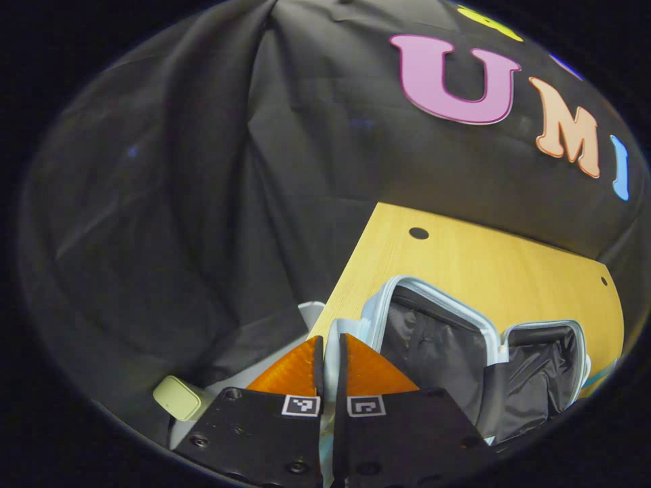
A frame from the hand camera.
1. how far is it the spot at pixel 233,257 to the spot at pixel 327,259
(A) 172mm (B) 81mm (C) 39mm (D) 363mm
D
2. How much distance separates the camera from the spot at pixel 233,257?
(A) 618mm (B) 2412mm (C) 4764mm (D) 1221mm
A
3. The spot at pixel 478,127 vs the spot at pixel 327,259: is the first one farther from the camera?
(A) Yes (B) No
B
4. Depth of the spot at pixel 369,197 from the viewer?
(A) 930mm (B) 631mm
B
